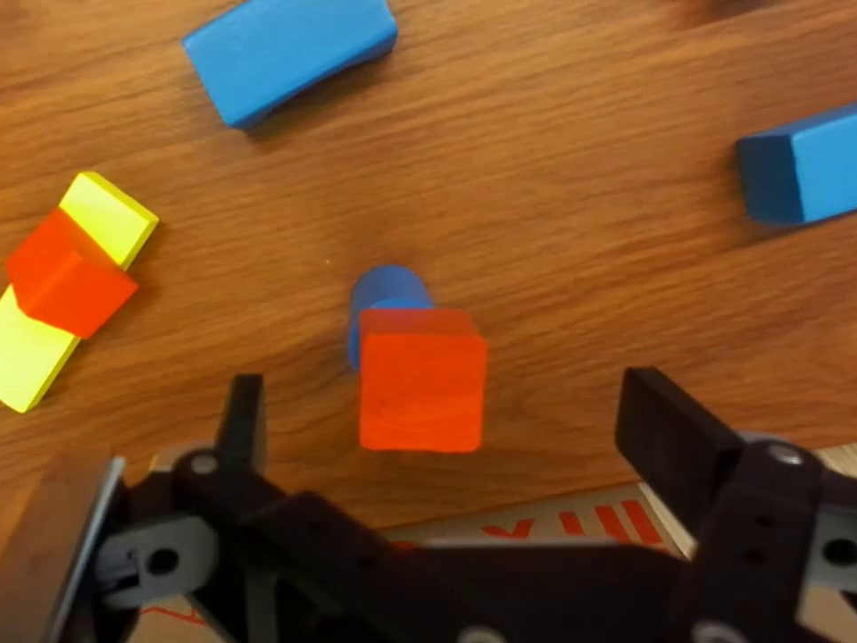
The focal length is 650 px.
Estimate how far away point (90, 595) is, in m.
0.090
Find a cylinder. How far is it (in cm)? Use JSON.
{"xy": [387, 288], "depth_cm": 19.5}
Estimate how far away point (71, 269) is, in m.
0.206
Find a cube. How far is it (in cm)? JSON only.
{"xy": [420, 389], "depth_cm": 14.1}
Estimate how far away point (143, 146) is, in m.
0.228
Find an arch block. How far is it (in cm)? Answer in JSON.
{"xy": [288, 54], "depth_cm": 19.0}
